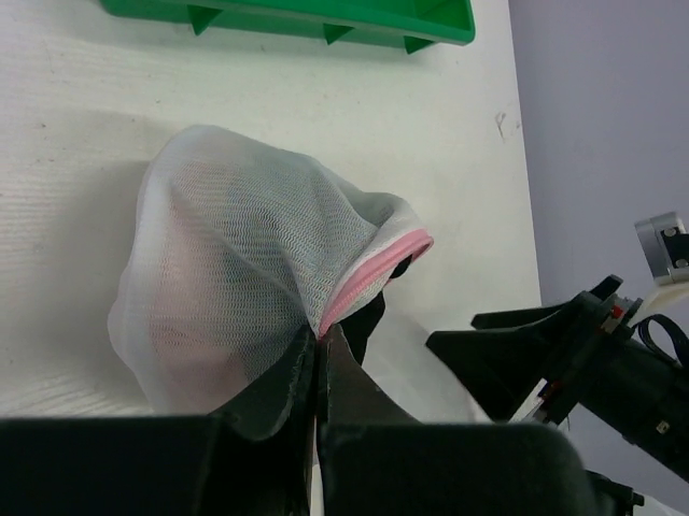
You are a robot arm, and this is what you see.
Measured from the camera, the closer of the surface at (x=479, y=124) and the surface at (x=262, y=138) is the surface at (x=262, y=138).
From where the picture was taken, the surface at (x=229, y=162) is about 0.17 m away.
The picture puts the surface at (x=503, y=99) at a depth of 0.64 m.
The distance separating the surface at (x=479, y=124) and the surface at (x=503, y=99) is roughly 0.11 m.
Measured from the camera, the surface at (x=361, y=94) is 0.39 m away.
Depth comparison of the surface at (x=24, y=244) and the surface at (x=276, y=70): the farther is the surface at (x=276, y=70).
